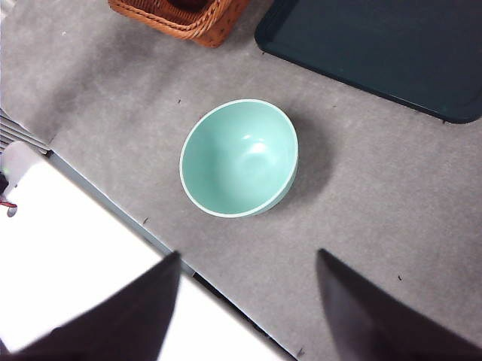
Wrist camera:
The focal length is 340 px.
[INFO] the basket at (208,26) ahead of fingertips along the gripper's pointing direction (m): 0.314
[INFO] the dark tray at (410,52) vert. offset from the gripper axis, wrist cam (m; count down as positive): -0.068
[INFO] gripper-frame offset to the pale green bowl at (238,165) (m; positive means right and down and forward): [-0.010, 0.048, 0.251]
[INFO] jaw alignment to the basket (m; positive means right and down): [-0.044, -0.094]
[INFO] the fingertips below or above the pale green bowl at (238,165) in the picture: below
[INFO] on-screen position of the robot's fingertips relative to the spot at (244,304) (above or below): above
